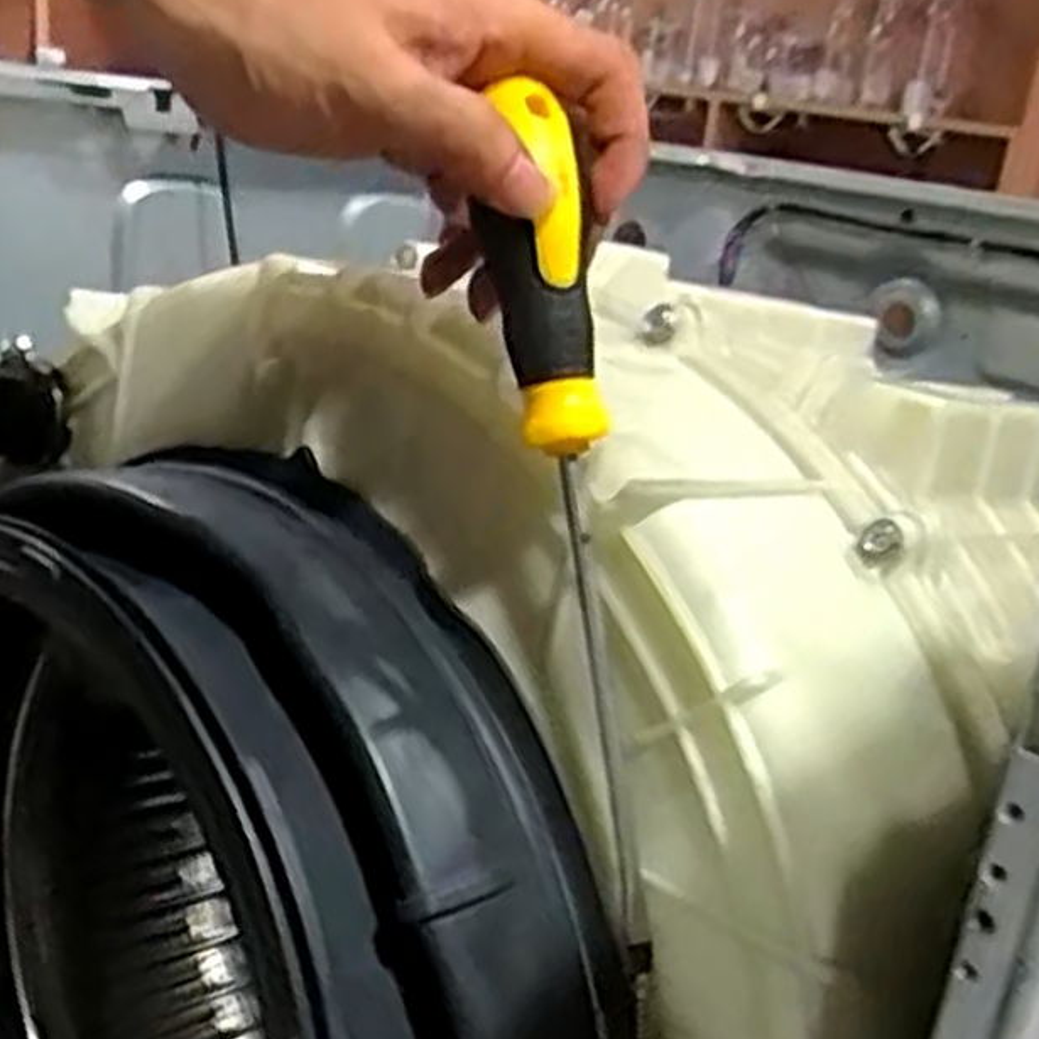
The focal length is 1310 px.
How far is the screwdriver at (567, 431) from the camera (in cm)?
37.0
